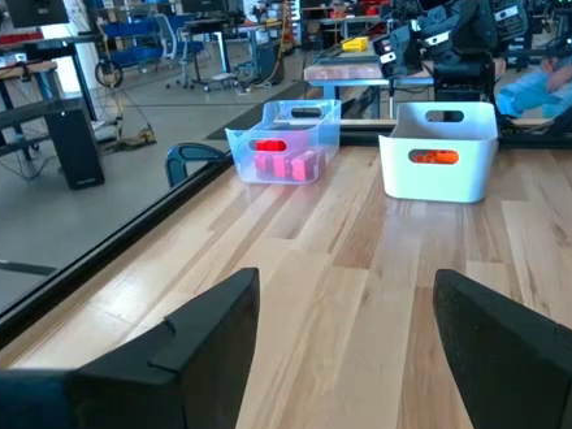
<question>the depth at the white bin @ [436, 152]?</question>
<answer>49.7 centimetres</answer>
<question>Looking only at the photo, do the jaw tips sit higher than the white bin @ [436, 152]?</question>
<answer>no</answer>
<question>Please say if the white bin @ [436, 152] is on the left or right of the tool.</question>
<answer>right</answer>
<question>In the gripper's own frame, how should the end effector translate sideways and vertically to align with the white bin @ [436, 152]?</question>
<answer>13.0 centimetres to the right and 4.3 centimetres down</answer>
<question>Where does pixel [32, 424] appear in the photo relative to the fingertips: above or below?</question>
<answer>below</answer>
